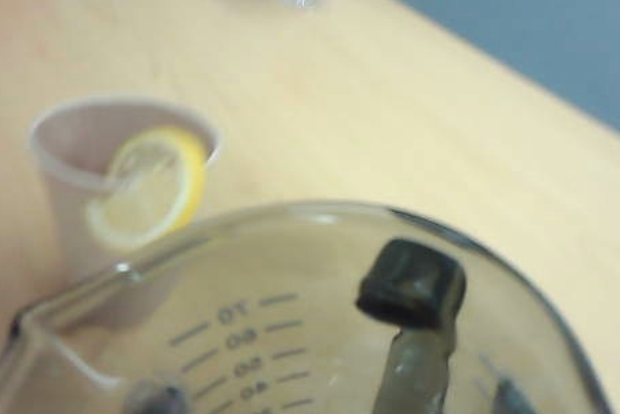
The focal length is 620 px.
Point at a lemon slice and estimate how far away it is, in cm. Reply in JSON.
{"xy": [158, 167], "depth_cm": 24.0}
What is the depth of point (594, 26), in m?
1.726
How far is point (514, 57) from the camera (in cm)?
199.1
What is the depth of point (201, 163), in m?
0.243
